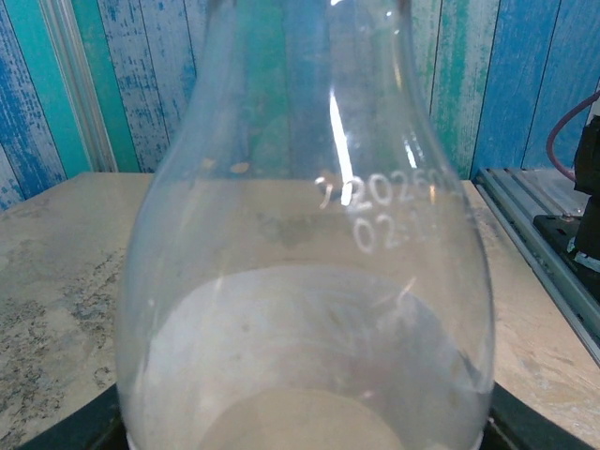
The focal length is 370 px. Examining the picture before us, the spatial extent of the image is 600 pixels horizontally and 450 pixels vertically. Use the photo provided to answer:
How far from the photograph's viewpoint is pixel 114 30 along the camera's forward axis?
2.106 feet

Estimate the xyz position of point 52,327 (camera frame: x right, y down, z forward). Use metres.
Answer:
(-0.216, 0.089, 0.315)

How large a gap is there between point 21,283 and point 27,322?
0.078 m

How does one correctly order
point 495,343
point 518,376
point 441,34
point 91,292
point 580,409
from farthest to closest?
point 441,34, point 91,292, point 495,343, point 518,376, point 580,409

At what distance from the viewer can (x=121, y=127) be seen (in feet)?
2.372

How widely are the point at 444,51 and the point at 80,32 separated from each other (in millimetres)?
633

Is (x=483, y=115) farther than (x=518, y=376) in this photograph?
Yes

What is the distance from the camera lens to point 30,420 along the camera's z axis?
0.776ft

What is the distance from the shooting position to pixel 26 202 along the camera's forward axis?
573mm

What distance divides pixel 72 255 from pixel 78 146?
1.238ft

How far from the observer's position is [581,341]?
28.1 centimetres

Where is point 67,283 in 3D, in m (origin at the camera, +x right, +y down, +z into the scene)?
(-0.242, 0.060, 0.374)

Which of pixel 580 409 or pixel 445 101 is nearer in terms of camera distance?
pixel 580 409

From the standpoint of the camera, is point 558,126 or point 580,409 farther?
point 558,126

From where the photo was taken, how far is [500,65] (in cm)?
56.3

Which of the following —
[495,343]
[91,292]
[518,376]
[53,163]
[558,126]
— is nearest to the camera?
[518,376]

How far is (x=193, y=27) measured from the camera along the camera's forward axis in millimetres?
614

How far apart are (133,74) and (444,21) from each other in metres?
0.542

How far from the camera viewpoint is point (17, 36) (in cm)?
58.0

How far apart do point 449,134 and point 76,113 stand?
0.689 meters

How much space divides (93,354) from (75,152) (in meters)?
0.553

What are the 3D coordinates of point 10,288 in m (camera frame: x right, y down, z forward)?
(-0.296, 0.064, 0.369)

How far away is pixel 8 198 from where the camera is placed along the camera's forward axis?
1.880 ft
